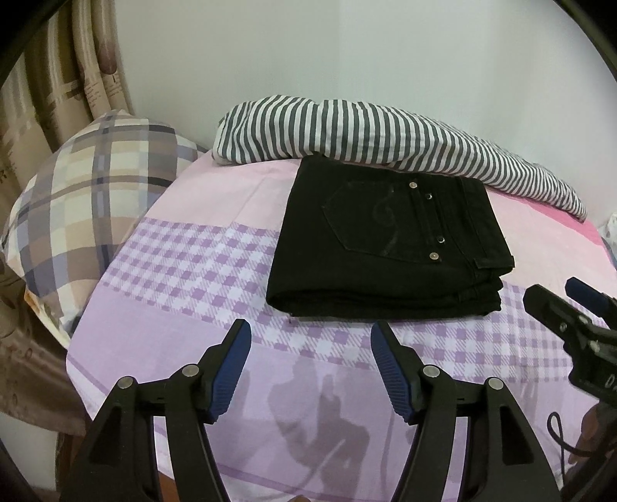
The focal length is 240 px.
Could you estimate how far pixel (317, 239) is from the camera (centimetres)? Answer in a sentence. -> The distance from the camera to pixel (317, 239) is 24.3 centimetres.
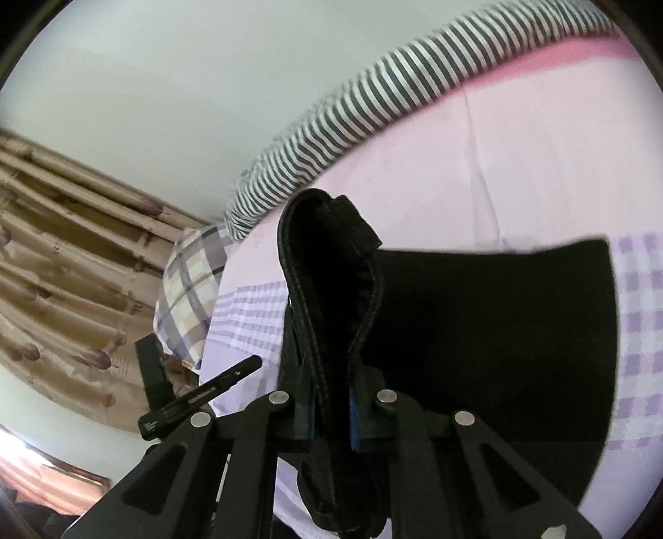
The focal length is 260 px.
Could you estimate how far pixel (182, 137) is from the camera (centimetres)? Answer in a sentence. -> The distance from the camera to pixel (182, 137) is 61.7 centimetres.
